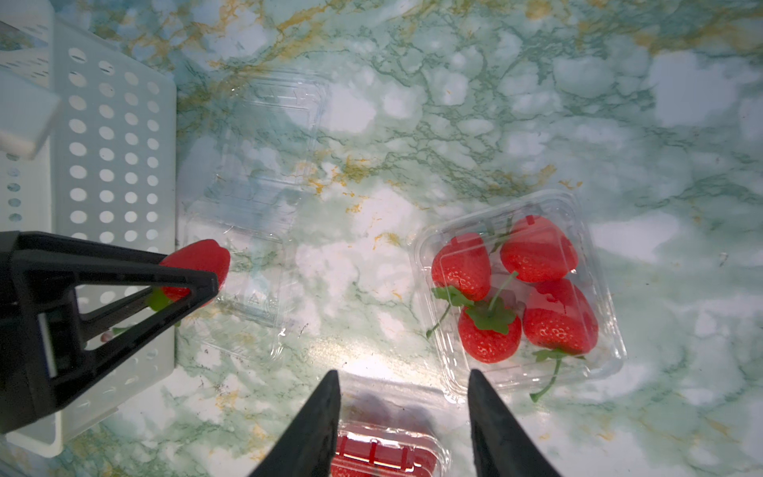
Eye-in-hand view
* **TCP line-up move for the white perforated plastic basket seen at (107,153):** 0.224 m left, 0.048 m up
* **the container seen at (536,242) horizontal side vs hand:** right
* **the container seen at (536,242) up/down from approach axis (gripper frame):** 0.014 m up
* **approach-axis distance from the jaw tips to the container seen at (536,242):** 0.076 m
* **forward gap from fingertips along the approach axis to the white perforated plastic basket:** 0.144 m
